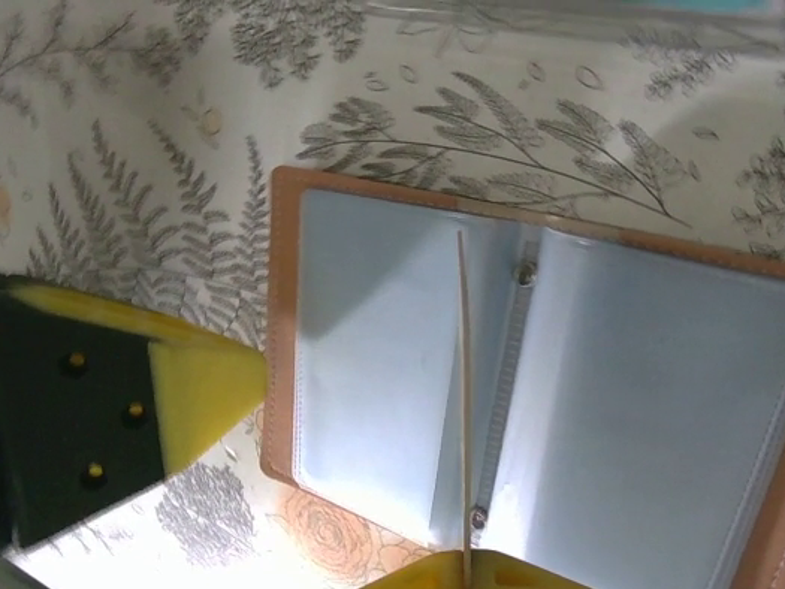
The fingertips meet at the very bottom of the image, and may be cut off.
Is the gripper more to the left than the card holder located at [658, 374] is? yes
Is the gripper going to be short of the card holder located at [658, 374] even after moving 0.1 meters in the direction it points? no
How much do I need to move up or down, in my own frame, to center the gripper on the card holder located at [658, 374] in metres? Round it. 0.01 meters up
